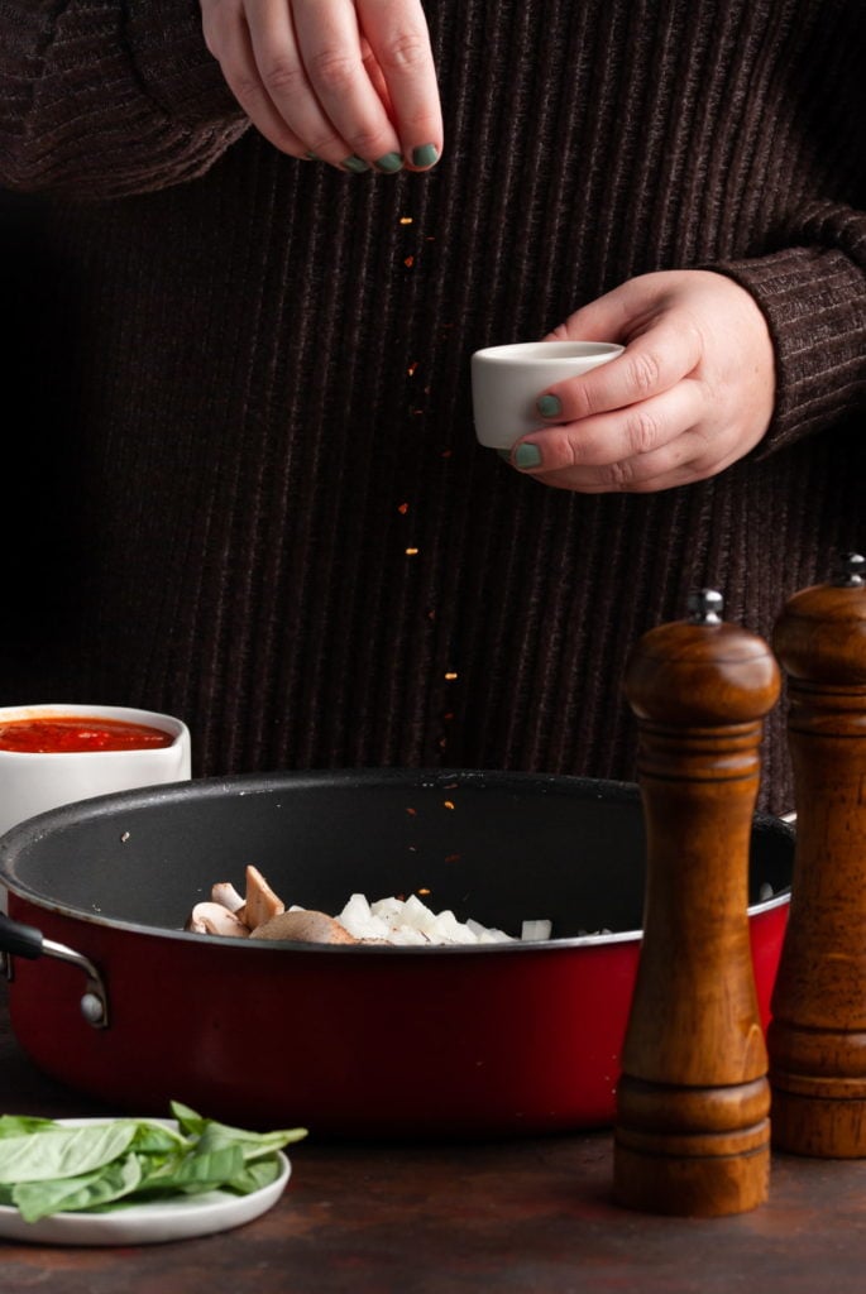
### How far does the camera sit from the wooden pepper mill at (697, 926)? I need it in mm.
Close to 1021mm.

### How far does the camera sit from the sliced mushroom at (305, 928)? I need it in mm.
Close to 1136mm.

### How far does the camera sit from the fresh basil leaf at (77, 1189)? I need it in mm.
Close to 995mm.

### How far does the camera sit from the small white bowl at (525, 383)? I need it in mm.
Close to 1330mm.

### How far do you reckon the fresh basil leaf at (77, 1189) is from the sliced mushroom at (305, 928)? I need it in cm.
I'd say 17.3cm.

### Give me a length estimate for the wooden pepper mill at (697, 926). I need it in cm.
21.3cm, roughly.

